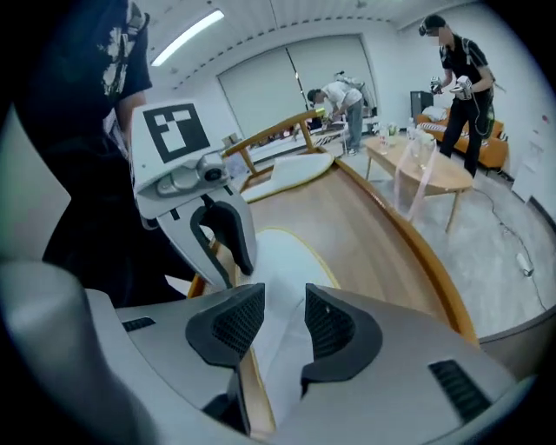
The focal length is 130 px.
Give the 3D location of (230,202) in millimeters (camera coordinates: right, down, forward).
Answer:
(-65, -23, 148)

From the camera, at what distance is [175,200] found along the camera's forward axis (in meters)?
0.10

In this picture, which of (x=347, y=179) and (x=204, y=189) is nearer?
(x=204, y=189)

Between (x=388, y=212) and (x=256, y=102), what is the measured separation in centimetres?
365.2

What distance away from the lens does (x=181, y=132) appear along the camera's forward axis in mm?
81

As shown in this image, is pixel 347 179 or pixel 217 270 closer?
pixel 217 270

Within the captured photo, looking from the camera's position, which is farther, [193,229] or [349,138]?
[349,138]

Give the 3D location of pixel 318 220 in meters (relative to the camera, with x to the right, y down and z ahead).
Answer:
(0.048, -0.001, 0.186)

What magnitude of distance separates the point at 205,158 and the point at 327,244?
15.9 cm

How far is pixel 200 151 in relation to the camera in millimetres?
99

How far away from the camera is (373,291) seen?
93 millimetres

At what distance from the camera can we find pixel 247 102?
2.39m

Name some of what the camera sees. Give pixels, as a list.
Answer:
- round table [447,176]
- slipper [294,170]

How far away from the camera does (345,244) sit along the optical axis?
0.14 metres

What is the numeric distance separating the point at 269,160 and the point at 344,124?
203.0 cm

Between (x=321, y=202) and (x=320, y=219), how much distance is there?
0.04m

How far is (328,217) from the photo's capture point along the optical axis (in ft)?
0.59

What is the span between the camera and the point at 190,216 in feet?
0.36
